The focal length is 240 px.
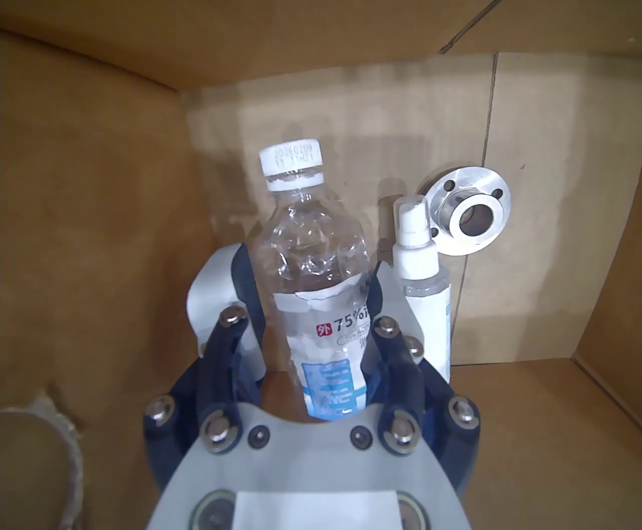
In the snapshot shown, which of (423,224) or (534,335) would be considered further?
(534,335)

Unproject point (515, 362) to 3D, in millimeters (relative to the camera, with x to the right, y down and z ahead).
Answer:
(168, 84, 203)

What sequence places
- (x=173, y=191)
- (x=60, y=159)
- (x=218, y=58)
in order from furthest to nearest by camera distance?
(x=173, y=191), (x=218, y=58), (x=60, y=159)

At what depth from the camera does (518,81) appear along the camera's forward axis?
4.85 inches

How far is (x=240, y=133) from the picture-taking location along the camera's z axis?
138mm

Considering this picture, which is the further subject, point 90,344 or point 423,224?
point 423,224

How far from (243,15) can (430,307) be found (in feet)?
0.509

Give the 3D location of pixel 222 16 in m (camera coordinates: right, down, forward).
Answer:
(-0.031, -0.078, 0.069)

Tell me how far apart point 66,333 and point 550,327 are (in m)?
0.294

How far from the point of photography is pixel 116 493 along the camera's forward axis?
0.243 ft

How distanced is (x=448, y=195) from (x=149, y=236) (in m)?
0.160

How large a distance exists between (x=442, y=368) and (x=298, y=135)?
0.578 ft

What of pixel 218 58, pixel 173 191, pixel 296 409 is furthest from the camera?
pixel 296 409

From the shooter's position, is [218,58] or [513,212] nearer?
[218,58]

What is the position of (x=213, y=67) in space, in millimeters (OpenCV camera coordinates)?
(-49, -91, 104)

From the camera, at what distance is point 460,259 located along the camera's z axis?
167 millimetres

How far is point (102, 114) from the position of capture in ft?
0.261

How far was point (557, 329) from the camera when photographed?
18.9 cm

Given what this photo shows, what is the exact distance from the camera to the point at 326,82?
12.7 centimetres

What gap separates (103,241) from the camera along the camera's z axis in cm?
8.0

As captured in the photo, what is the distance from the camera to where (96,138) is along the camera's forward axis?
3.05 inches

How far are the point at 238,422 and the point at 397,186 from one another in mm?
143

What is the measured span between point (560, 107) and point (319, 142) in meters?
0.140
